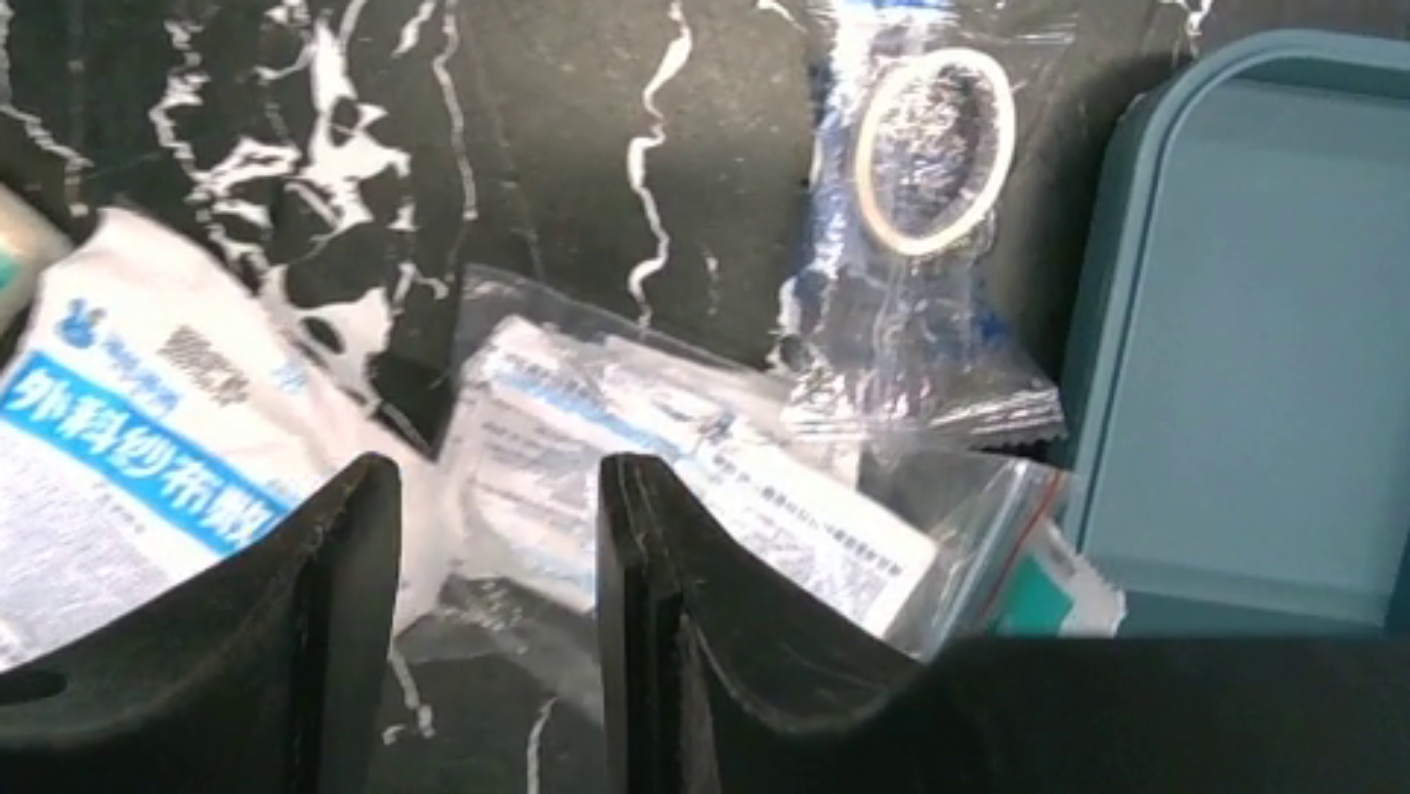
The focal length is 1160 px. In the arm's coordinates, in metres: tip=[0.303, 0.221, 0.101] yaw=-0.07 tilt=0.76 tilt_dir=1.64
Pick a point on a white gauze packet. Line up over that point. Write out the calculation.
White gauze packet: at (150, 435)
Going straight down, the gripper lands at: (553, 386)
Offset right in the image ≈ -0.075 m
Offset up in the image ≈ -0.010 m
Image right, in the arm's axes = (cos(yaw), sin(yaw)) = (cos(-0.07), sin(-0.07)) = (0.998, -0.070)
Image up, in the arm's axes = (-sin(yaw), cos(yaw)) = (0.070, 0.998)
Move = offset right × image right + offset up × image up = -0.075 × (0.998, -0.070) + (-0.010) × (0.070, 0.998) = (-0.076, -0.005) m
Target = tip + move = (0.303, 0.221) + (-0.076, -0.005) = (0.227, 0.216) m
Length of the move = √((-0.076)² + (-0.005)²) = 0.076 m
Already lined up (within 0.02 m)? 0.076 ≥ 0.02, so no
